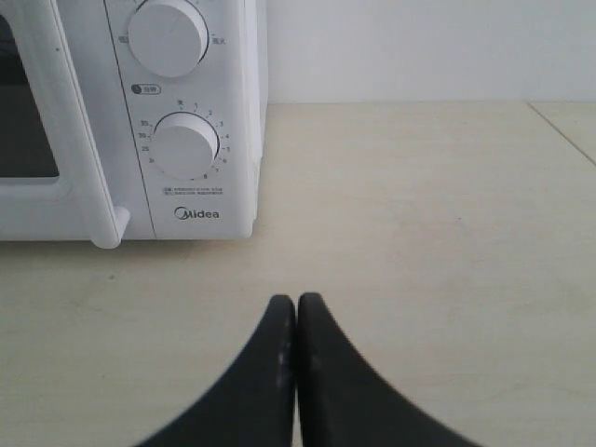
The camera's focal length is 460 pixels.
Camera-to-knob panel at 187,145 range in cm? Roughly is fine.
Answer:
The depth is 32 centimetres.
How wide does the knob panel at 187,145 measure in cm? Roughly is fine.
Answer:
That'd be about 4 centimetres.
